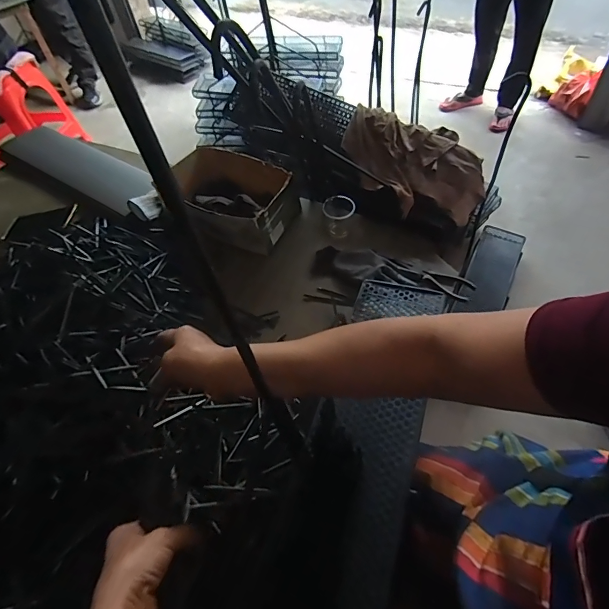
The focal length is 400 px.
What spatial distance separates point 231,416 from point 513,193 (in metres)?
1.588

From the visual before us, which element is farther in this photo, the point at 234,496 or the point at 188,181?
the point at 188,181

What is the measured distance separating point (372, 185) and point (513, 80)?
1.792m

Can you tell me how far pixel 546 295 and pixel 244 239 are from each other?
120.6cm

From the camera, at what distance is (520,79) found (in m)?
1.927

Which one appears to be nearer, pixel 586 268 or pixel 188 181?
pixel 188 181

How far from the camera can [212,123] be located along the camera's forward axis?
76.72 inches

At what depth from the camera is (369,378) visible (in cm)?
38.2

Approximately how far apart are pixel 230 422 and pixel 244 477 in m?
0.079

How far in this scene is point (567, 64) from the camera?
208.7 centimetres

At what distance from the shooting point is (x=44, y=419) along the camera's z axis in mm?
570

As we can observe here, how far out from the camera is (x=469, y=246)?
1434 mm

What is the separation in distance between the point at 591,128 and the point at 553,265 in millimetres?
1025

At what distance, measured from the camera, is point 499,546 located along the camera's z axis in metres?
0.443

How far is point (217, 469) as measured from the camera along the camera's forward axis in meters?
0.576

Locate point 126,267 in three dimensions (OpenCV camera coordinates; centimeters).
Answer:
(-34.6, -8.0, 79.3)

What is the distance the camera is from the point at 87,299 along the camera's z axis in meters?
0.670

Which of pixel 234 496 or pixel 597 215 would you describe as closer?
pixel 234 496

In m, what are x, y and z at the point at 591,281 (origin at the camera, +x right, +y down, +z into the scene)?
(1.075, -0.092, 1.422)

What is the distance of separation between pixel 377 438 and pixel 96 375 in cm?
40.0

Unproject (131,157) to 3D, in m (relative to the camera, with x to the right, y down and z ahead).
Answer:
(-0.524, -0.457, 1.192)

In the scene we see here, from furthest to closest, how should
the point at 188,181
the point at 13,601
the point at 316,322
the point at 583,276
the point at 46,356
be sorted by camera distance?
the point at 583,276 → the point at 188,181 → the point at 316,322 → the point at 46,356 → the point at 13,601

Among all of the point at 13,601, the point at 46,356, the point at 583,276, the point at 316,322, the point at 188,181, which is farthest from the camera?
the point at 583,276
